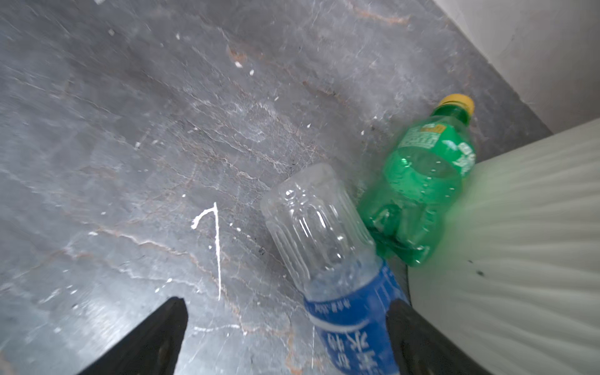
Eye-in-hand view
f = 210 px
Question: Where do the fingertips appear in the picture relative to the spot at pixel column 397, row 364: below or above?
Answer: above

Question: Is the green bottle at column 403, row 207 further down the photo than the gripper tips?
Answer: no

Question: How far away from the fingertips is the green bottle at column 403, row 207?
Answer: 4.1 inches

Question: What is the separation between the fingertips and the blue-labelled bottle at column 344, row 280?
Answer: 1.8 inches

